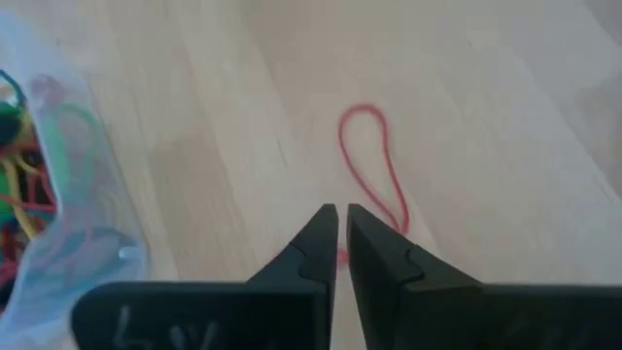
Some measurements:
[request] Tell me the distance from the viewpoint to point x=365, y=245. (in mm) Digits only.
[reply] 84
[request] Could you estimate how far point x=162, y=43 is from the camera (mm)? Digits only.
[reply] 224
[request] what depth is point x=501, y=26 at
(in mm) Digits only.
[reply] 189
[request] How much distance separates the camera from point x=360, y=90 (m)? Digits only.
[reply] 0.192
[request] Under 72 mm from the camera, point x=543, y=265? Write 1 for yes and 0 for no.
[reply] 0
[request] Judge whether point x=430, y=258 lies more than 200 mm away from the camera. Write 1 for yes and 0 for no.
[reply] 0
